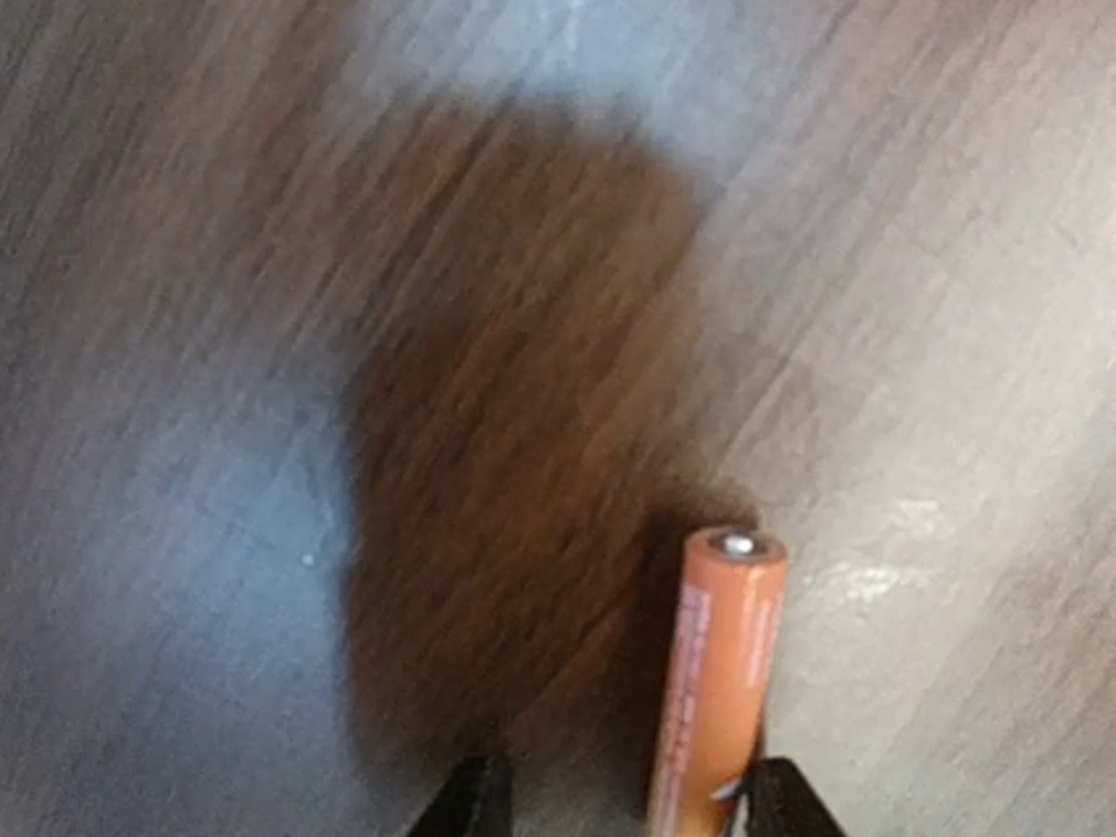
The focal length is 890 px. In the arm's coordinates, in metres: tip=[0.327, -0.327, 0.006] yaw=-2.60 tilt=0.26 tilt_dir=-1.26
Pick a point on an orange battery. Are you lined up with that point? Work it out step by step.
Orange battery: pixel (706, 709)
Where the gripper would land: (626, 796)
Offset right in the image ≈ 0.008 m
Offset up in the image ≈ 0.016 m
Image right, in the arm's axes = (cos(yaw), sin(yaw)) = (cos(-2.60), sin(-2.60)) = (-0.857, -0.516)
Image up, in the arm's axes = (-sin(yaw), cos(yaw)) = (0.516, -0.857)
Move = offset right × image right + offset up × image up = 0.008 × (-0.857, -0.516) + 0.016 × (0.516, -0.857) = (0.001, -0.018) m
Goal = tip + move = (0.327, -0.327) + (0.001, -0.018) = (0.328, -0.345) m
Distance to move = √(0.001² + (-0.018)²) = 0.018 m
Lined up (within 0.02 m)? 0.018 < 0.02, so yes
